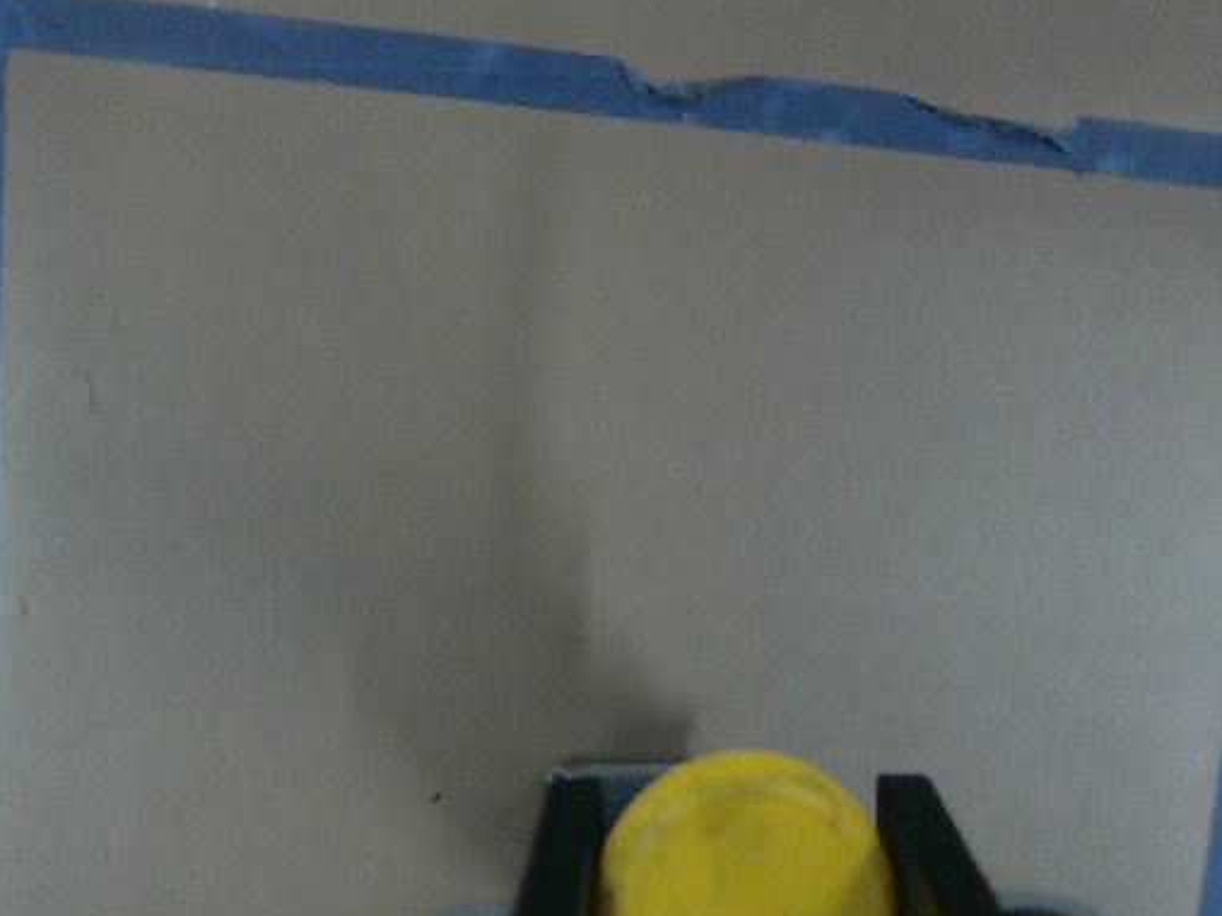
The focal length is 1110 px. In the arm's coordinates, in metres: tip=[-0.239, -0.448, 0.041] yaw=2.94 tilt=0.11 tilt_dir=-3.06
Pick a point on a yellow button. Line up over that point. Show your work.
Yellow button: at (748, 900)
Going straight down, the gripper lands at: (738, 852)
Error right in the picture ≈ -0.002 m
Error up in the picture ≈ 0.003 m
Picture right, in the arm's axes = (cos(yaw), sin(yaw)) = (cos(2.94), sin(2.94)) = (-0.980, 0.200)
Picture up, in the arm's axes = (-sin(yaw), cos(yaw)) = (-0.200, -0.980)
Move = error right * picture right + error up * picture up = -0.002 * (-0.980, 0.200) + 0.003 * (-0.200, -0.980) = (0.001, -0.003) m
Goal = tip + move = (-0.239, -0.448) + (0.001, -0.003) = (-0.238, -0.451) m
Length of the move = sqrt(0.001^2 + (-0.003)^2) = 0.003 m
Lined up before moving (within 0.02 m)? 0.003 < 0.02, so yes
